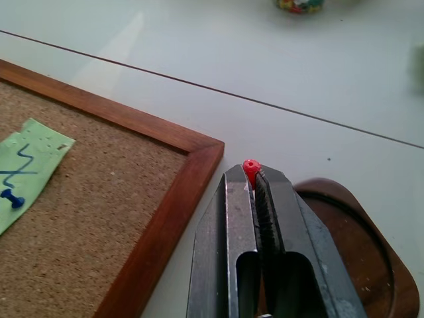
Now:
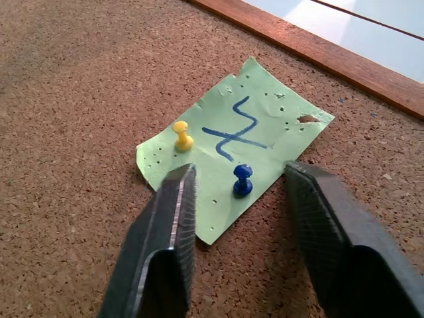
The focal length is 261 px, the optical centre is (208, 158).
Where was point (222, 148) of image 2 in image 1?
[7, 181]
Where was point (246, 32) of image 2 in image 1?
[34, 95]
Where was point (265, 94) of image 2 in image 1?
[40, 139]
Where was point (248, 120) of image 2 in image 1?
[26, 158]
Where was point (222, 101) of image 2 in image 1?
[9, 150]
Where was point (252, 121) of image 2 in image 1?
[29, 159]
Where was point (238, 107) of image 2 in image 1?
[20, 152]
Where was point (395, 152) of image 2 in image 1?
[120, 157]
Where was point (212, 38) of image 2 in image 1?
[8, 103]
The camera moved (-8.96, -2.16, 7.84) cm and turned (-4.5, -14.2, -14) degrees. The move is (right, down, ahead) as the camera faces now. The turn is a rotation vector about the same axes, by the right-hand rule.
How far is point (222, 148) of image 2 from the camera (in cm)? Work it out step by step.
Same point in image 1: (7, 181)
Lens distortion: small
Corrected for the turn = (7, 181) rotated by (4.5, 14.2, 14) degrees = (97, 123)
Parallax in x = 97 - 222 = -125 px
Pixels from centre = 97 - 208 = -111 px
Depth = (focal length * move right - pixels from centre * move ahead) / parallax = (261 * (-8.96) - (-111) * 7.84) / (-125) = (-2338.56 - (-870.24)) / (-125) = -1468.32 / (-125) = 11.7 cm
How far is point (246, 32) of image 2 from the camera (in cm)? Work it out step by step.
Same point in image 1: (34, 95)
Lens distortion: small
Corrected for the turn = (34, 95) rotated by (4.5, 14.2, 14) degrees = (132, 52)
Parallax in x = 132 - 246 = -114 px
Pixels from centre = 132 - 208 = -76 px
Depth = (focal length * move right - pixels from centre * move ahead) / parallax = (261 * (-8.96) - (-76) * 7.84) / (-114) = (-2338.56 - (-595.84)) / (-114) = -1742.72 / (-114) = 15.3 cm
